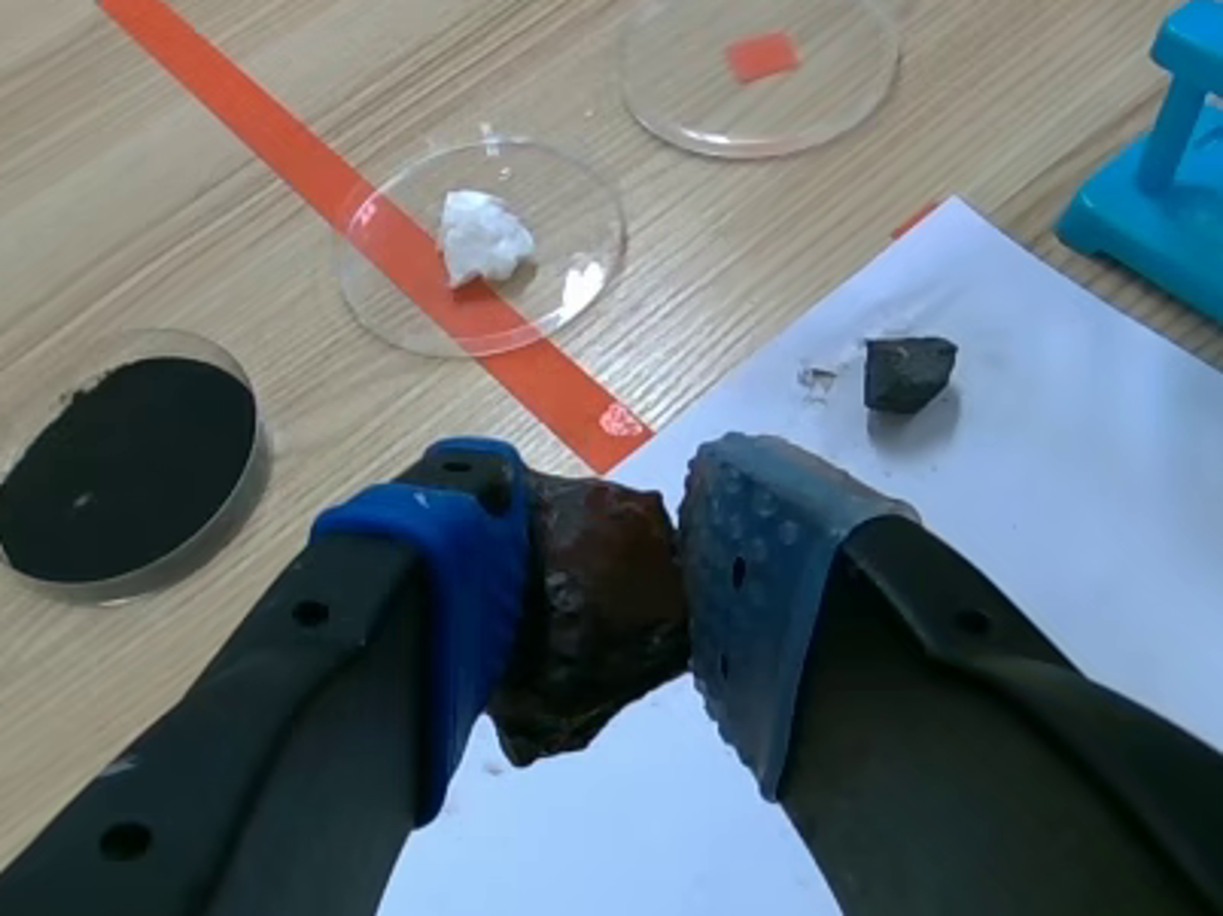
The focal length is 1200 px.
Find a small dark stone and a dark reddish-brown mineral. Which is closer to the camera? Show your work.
Small dark stone: at (908, 372), depth ≈ 30.7 cm
Dark reddish-brown mineral: at (603, 622), depth ≈ 14.9 cm
Comparison: 14.9 < 30.7
Closer to the camera: dark reddish-brown mineral
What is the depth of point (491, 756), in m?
0.291
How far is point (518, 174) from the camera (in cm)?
39.5
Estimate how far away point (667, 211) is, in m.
0.375
